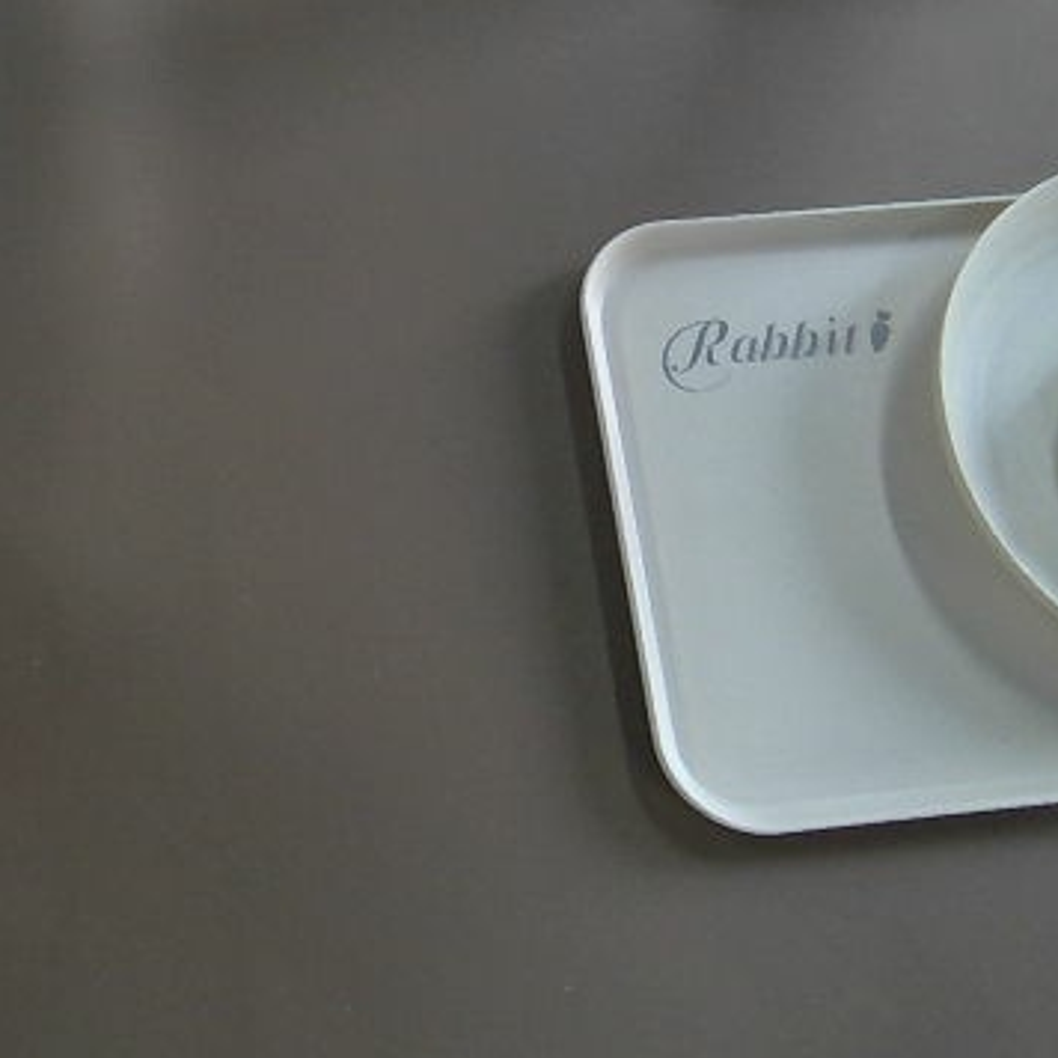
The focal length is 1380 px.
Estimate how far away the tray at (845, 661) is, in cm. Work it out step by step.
Actual size ≈ 22.3 cm
Edges: (921, 206), (986, 809)
Size in pixels = √((986 - 921)² + (809 - 206)²) = 606 px
Distance from the camera = focal length × actual size / size in pixels = 1380 × 22.3 / 606 = 50.8 cm
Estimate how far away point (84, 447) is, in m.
0.485
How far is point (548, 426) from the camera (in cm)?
49.3
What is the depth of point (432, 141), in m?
0.525
